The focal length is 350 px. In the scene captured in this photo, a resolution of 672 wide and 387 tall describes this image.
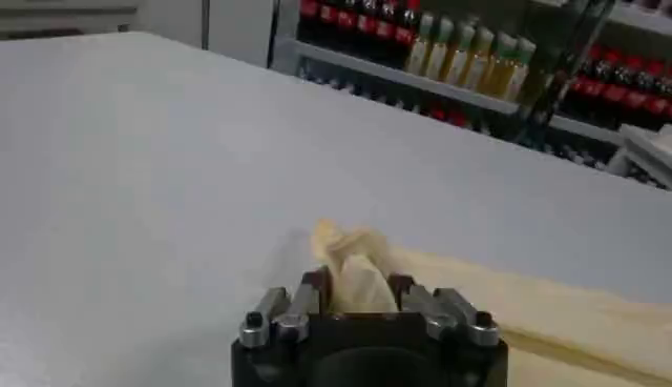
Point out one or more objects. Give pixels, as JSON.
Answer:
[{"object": "cream cloth", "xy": [524, 304]}]

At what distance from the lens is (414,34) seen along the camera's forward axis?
4.019 ft

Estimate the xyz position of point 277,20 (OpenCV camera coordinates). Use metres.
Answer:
(-0.202, -0.604, 1.176)

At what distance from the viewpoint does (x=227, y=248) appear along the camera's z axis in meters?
0.22

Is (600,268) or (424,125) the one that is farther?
(424,125)

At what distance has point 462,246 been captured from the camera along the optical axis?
0.893ft

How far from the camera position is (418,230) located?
276mm

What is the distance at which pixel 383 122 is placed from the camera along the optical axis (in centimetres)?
45.2

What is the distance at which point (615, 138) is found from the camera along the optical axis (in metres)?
1.11

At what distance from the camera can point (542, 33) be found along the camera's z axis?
3.771 ft

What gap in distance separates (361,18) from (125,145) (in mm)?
1137

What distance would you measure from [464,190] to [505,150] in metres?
0.17

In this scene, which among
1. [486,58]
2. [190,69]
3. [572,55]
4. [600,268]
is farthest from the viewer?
[486,58]

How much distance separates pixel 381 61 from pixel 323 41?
22.7 centimetres

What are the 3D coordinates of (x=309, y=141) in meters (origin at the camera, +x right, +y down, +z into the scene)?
(-0.029, -0.059, 0.364)

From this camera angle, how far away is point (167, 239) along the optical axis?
8.42 inches

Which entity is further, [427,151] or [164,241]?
[427,151]

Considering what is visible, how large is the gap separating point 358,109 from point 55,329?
1.290 ft
